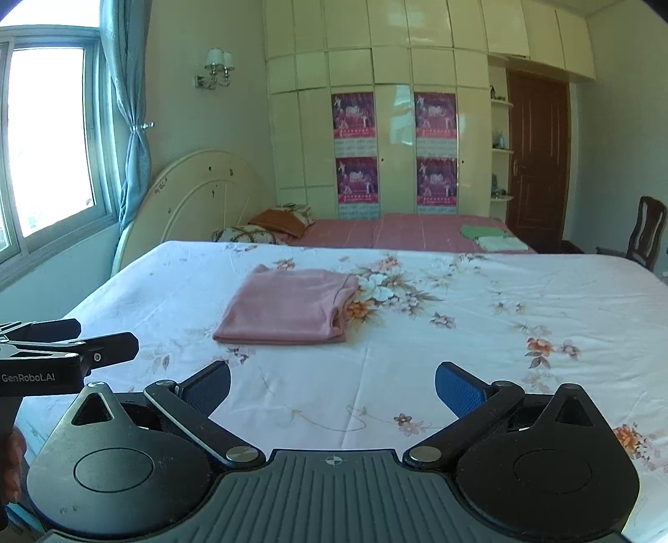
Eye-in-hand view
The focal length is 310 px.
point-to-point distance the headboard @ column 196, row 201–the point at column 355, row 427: 1.62 m.
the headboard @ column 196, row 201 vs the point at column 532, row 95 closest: The headboard @ column 196, row 201.
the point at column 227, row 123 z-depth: 1.91 m.
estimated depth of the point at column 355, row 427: 0.38 m.
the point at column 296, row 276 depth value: 0.73 m.
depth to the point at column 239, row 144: 2.10 m.
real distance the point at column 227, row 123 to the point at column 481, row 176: 2.20 m.
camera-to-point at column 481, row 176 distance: 2.53 m.
